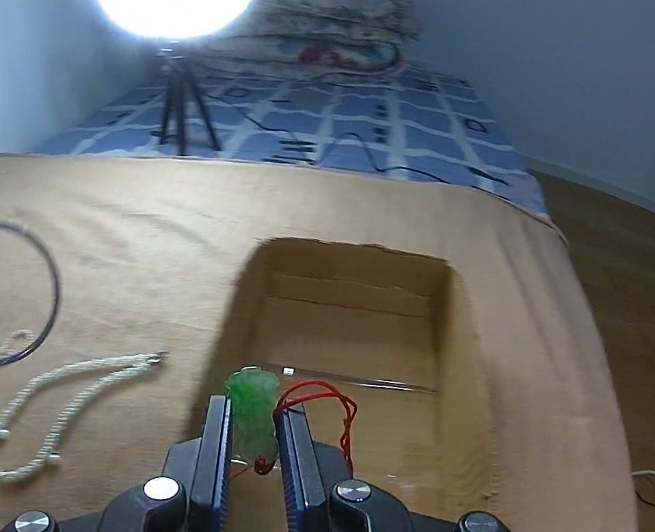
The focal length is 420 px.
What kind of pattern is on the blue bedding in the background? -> A checked pattern with pale lines
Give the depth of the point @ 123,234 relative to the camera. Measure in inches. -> 16.6 inches
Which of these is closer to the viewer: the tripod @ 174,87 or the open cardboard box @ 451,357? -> the open cardboard box
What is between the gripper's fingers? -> A green pendant with a red cord
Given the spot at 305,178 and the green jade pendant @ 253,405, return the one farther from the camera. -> the spot at 305,178
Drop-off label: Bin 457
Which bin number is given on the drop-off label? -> The label gives bin number 457.
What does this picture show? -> A two-fingered gripper holds a green pendant on a red cord over an open cardboard box on a cloth-covered table, with a bed and a lamp on a tripod behind.
